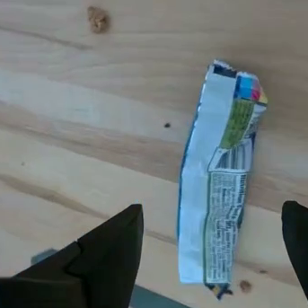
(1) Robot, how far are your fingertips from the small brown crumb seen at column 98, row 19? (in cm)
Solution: 13.5
